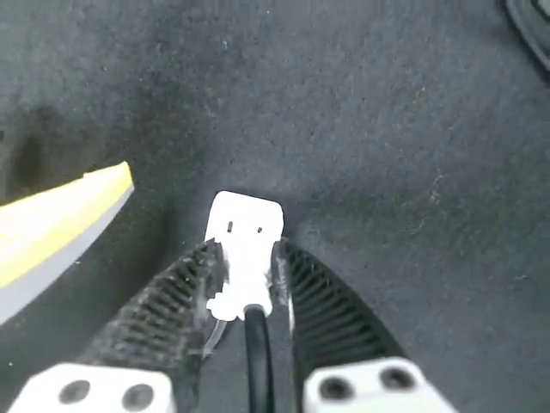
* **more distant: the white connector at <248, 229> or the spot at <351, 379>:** the white connector at <248, 229>
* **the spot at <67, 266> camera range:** 12.3 cm
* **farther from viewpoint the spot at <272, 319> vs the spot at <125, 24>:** the spot at <272, 319>
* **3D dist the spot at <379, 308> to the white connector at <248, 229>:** 7.9 cm
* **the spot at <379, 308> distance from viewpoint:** 18.6 cm
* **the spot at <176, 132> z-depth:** 16.3 cm
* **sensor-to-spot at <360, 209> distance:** 17.1 cm
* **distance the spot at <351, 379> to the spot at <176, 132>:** 12.1 cm
